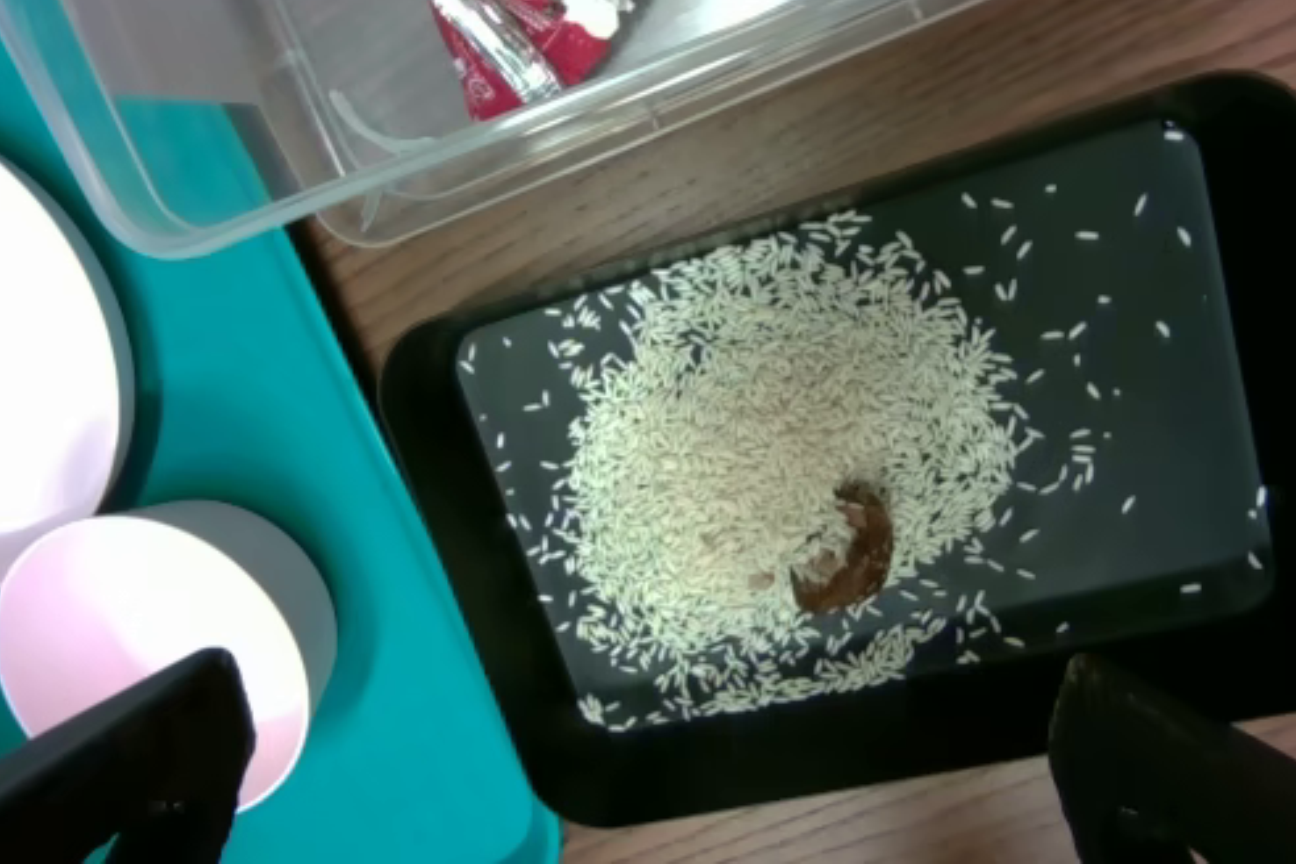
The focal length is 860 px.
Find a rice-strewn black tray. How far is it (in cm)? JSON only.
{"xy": [1223, 588], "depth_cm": 28.5}
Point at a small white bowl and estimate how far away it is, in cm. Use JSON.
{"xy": [159, 583], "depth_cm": 33.0}
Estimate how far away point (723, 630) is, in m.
0.31
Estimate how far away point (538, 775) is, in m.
0.30
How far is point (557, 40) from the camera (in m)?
0.25
